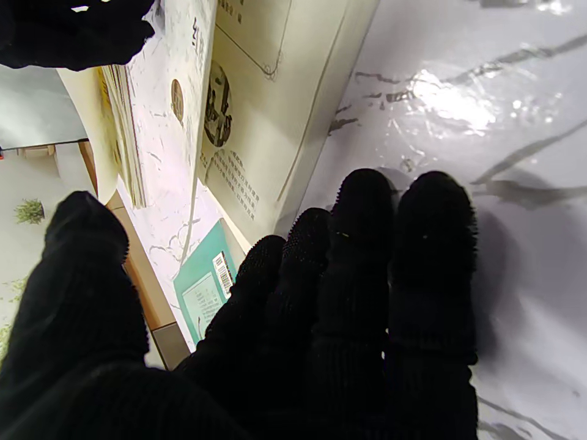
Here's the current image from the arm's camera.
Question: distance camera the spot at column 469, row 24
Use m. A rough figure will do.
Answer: About 0.08 m.

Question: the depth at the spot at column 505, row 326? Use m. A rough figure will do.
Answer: About 0.09 m.

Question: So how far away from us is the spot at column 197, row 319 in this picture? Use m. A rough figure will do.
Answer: About 0.32 m.

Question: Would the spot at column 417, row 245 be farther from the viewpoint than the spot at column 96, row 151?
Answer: No.

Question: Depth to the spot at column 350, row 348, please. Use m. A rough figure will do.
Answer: About 0.08 m.

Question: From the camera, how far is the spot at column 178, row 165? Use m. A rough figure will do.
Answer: About 0.28 m.

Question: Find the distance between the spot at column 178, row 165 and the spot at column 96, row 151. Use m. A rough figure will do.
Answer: About 0.27 m.

